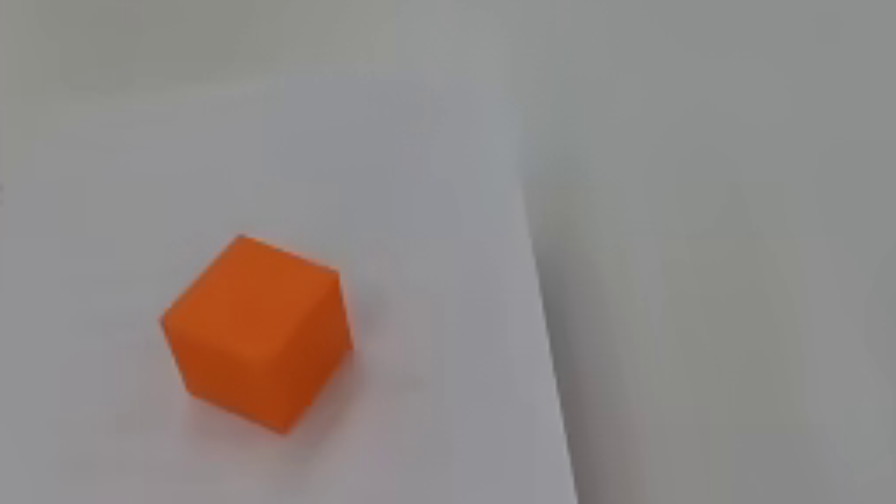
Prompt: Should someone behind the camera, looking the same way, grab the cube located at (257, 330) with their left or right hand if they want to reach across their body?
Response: Right.

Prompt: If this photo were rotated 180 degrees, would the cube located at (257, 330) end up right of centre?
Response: Yes.

